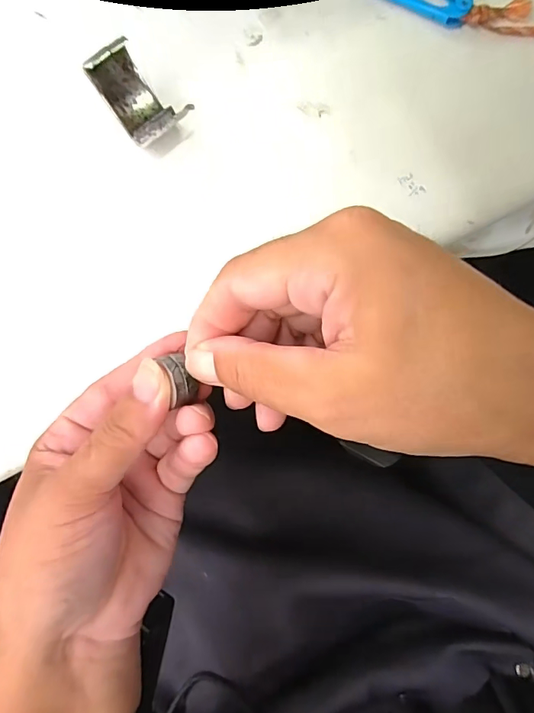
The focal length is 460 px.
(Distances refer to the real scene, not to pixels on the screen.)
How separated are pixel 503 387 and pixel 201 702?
1.220ft

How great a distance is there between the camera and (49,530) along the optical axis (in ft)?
0.560

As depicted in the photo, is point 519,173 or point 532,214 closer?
point 519,173

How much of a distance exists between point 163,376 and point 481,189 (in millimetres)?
195

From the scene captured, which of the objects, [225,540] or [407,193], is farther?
[225,540]

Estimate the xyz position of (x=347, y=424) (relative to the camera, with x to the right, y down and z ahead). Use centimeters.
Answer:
(2.5, 2.1, 14.1)

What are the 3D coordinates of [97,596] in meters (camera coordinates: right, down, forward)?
(-0.068, 0.097, 0.185)

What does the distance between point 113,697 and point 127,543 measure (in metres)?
0.064

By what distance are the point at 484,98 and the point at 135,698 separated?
0.348 metres

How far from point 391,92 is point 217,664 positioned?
40.3 centimetres

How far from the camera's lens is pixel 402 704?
29.9 centimetres

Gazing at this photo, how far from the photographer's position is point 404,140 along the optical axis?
0.821 feet

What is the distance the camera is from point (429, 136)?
0.817ft

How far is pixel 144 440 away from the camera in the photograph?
0.184m

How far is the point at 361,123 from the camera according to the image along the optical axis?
25.3cm

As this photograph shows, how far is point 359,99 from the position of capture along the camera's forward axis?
0.830ft

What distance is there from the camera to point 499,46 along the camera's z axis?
0.809 feet

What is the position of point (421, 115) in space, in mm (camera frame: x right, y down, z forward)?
(84, -131, 250)

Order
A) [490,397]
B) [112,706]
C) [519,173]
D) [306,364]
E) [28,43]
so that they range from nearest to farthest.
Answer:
[490,397], [306,364], [112,706], [519,173], [28,43]

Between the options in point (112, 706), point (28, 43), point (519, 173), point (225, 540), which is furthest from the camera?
point (225, 540)

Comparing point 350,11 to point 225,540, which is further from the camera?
point 225,540

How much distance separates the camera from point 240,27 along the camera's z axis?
10.33 inches

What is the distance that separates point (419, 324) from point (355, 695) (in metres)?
0.278
